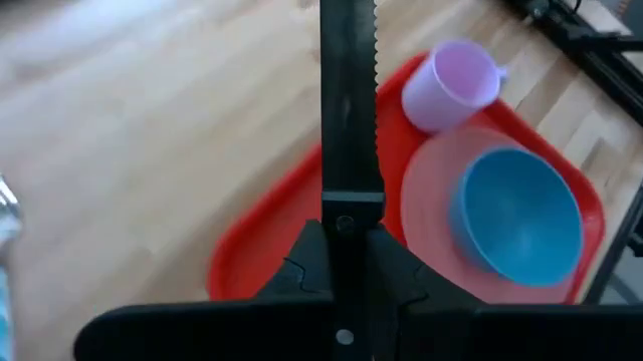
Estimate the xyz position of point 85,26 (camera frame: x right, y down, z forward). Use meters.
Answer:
(-0.274, -0.181, 0.370)

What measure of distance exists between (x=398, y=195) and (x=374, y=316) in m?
0.321

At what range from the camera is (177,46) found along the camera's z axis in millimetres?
391

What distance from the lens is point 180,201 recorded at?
34.2 centimetres

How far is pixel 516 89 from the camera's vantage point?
1.682 ft

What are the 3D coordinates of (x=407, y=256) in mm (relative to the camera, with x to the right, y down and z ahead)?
(20, 18, 79)

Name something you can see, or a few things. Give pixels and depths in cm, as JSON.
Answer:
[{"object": "knife blade", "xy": [346, 90], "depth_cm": 9.8}]

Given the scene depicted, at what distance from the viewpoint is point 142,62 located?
0.374 metres

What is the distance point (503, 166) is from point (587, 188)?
17.2 centimetres

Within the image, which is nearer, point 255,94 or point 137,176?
point 137,176

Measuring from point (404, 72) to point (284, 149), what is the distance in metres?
0.201

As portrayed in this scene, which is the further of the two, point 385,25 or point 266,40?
point 385,25

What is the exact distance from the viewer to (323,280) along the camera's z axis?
67 millimetres

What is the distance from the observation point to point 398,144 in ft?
1.378

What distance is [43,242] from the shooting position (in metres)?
0.302

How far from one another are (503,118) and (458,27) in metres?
0.174

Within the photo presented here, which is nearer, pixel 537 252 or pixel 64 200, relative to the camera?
pixel 64 200

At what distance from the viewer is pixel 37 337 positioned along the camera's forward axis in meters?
0.282
